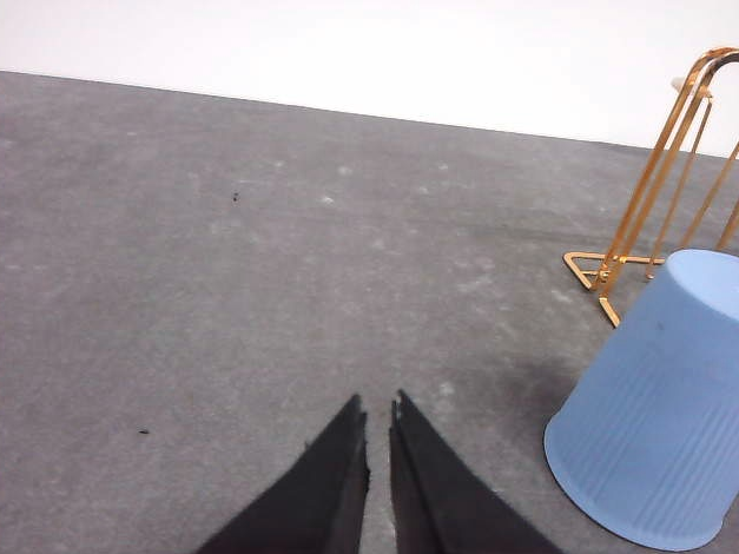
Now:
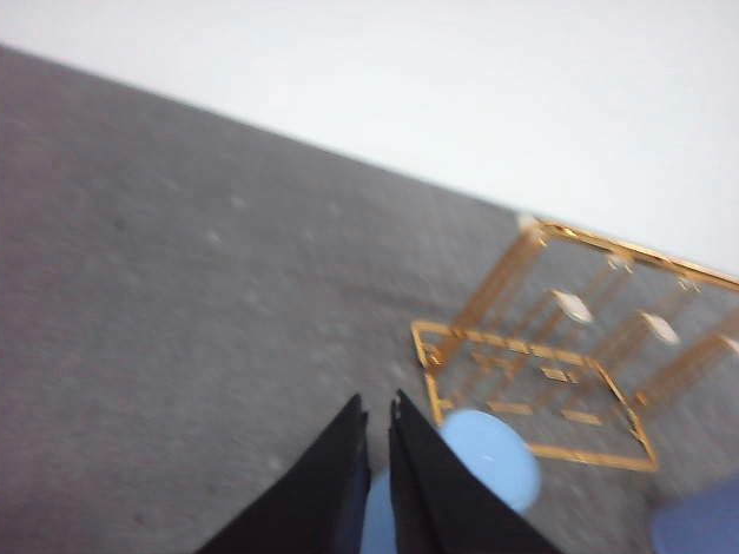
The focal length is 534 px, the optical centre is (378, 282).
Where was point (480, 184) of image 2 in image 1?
[594, 128]
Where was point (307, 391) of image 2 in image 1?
[462, 320]
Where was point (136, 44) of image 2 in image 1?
[224, 55]
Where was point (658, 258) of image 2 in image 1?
out of view
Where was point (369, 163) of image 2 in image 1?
[468, 129]
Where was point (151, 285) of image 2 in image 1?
[275, 241]
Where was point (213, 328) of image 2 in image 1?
[346, 271]
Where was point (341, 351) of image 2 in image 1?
[488, 282]
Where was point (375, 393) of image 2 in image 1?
[541, 317]
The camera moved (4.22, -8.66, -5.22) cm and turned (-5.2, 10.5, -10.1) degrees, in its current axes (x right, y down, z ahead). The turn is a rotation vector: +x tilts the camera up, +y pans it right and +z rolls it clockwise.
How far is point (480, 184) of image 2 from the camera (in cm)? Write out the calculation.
Same point in image 1: (594, 128)
Lens distortion: small
Corrected for the turn = (594, 128) rotated by (5.2, -10.5, 10.1) degrees = (518, 116)
Shift in y = 116 - 184 = -68 px
Pixels from centre = 116 - 282 = -166 px
Depth = (focal length * move down - pixels from centre * move ahead) / shift = (534 * (-8.66) - (-166) * (-5.22)) / (-68) = (-4624.44 - 866.52) / (-68) = -5490.96 / (-68) = 80.7 cm
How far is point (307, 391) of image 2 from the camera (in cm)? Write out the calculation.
Same point in image 1: (462, 320)
Lens distortion: small
Corrected for the turn = (462, 320) rotated by (5.2, -10.5, 10.1) degrees = (360, 277)
Shift in y = 277 - 391 = -114 px
Pixels from centre = 277 - 282 = -5 px
Depth = (focal length * move down - pixels from centre * move ahead) / shift = (534 * (-8.66) - (-5) * (-5.22)) / (-114) = (-4624.44 - 26.1) / (-114) = -4650.54 / (-114) = 40.8 cm
